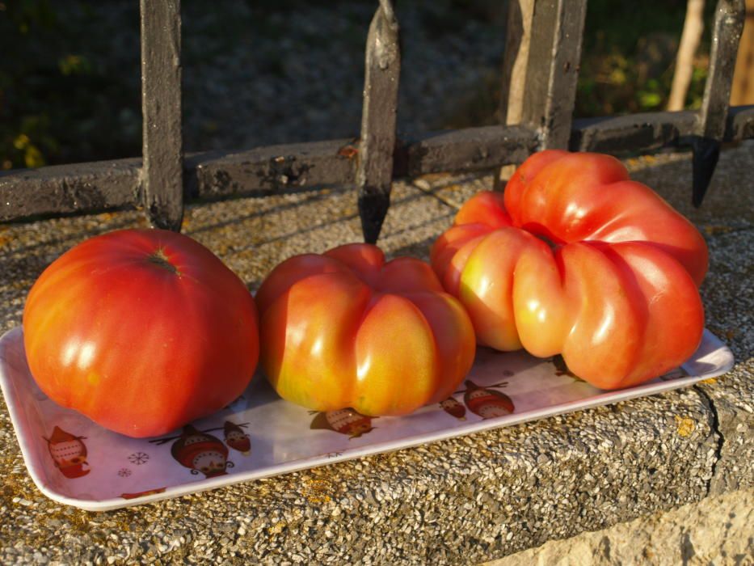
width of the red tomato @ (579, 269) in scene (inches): 5.3
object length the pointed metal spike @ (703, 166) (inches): 1.8
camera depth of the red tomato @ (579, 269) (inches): 28.1
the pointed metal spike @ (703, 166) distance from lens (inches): 36.4
